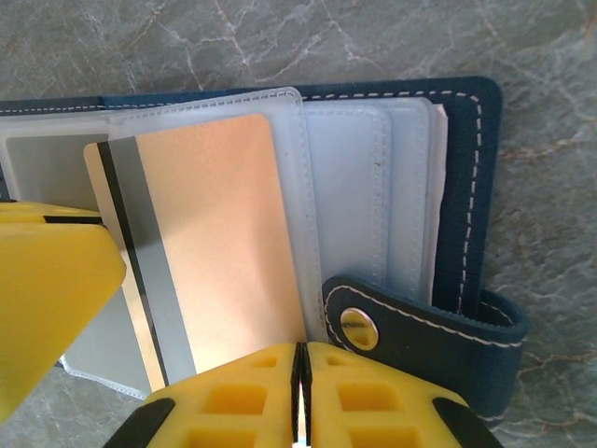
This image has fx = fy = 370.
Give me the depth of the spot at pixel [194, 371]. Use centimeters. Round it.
10cm
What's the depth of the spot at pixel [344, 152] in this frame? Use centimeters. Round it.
7cm
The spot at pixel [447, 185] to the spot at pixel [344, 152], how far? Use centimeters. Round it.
2cm
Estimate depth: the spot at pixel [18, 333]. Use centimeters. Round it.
6cm
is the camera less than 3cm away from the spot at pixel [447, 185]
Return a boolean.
false
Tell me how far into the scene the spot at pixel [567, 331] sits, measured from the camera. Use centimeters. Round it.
7cm
